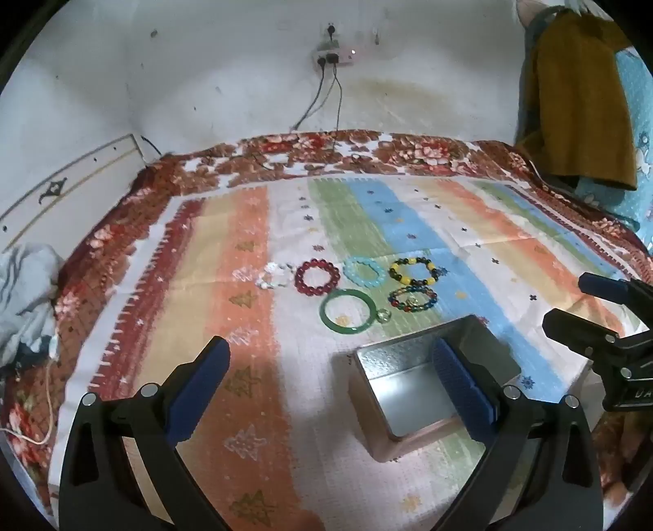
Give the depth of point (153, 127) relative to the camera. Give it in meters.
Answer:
0.832 m
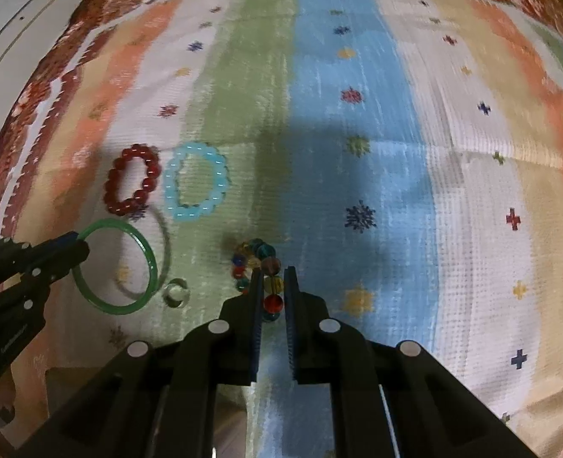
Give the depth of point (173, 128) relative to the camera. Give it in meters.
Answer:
0.232 m
